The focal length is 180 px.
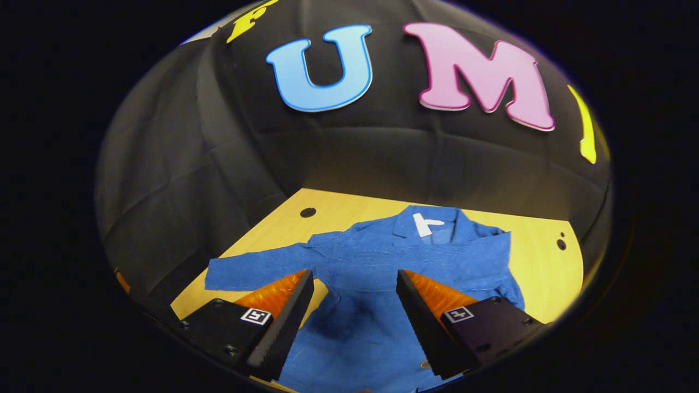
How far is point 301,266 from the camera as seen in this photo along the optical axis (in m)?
0.363

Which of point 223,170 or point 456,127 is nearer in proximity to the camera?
point 456,127

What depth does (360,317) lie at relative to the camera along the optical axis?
23.4 cm

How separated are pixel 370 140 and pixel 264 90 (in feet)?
1.307

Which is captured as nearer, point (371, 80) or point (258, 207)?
point (371, 80)

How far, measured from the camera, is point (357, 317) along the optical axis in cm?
23.7

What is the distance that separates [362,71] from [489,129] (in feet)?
1.126

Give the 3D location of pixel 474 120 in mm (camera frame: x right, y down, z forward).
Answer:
(291, -215, 290)

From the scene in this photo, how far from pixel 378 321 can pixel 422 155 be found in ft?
1.434

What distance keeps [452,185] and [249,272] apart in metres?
0.608

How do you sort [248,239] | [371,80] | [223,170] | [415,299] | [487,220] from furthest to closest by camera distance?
[223,170]
[248,239]
[487,220]
[371,80]
[415,299]

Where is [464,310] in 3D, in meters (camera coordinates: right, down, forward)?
(0.061, 0.067, 0.060)

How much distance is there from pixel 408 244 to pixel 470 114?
1.259ft

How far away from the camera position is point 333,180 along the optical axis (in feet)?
1.960

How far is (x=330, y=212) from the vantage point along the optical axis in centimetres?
54.8

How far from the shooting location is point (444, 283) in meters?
0.261

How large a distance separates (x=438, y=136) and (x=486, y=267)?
0.361 meters

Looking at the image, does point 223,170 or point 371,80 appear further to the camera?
point 223,170

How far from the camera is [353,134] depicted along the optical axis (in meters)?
0.452

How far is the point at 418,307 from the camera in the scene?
8.3 centimetres

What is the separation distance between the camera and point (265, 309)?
75 millimetres

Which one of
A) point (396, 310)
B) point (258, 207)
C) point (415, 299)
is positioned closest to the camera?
point (415, 299)

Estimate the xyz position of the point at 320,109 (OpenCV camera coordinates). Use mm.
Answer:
(-81, -281, 410)
